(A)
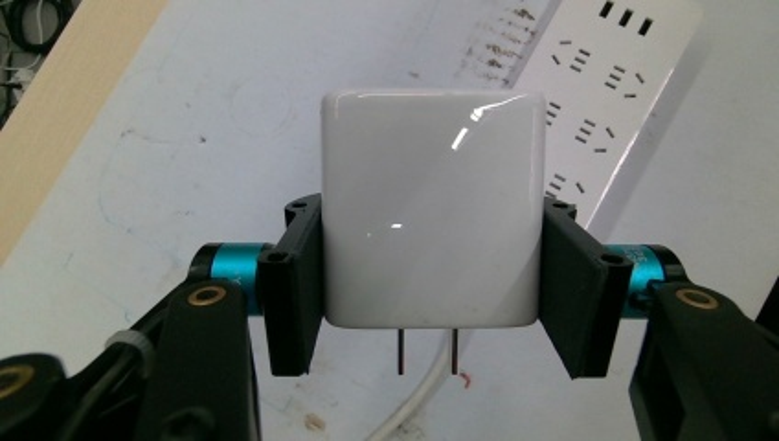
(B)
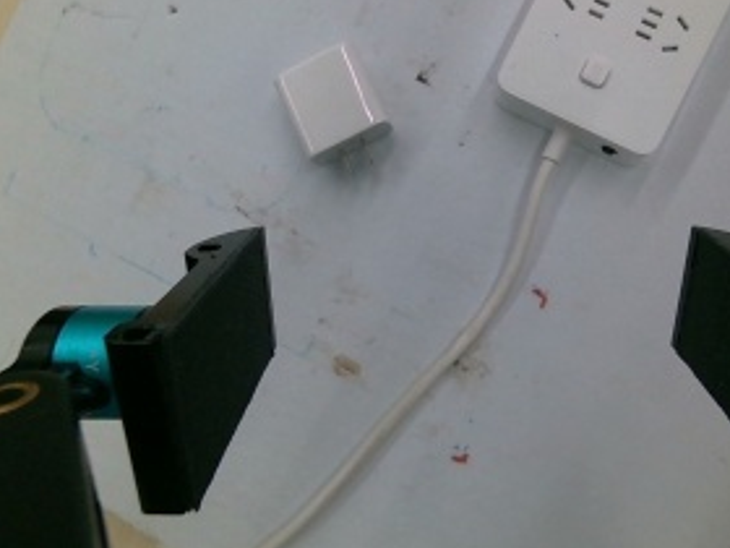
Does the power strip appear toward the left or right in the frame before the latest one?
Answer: Right
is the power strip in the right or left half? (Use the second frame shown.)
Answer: Right
